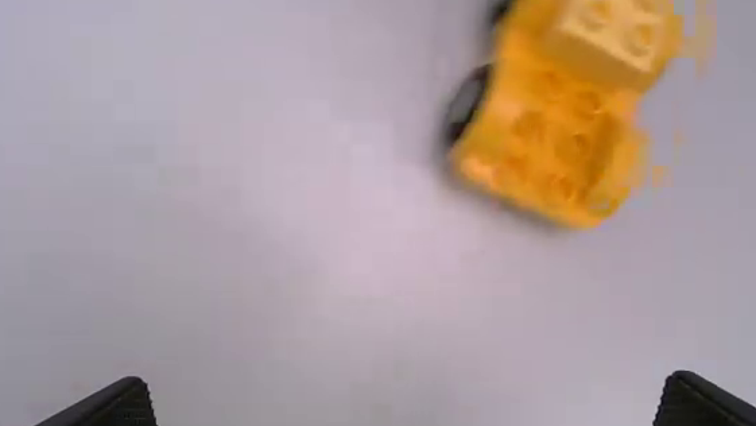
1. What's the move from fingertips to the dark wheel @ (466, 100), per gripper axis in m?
right 0.019; up 0.032; forward 0.093
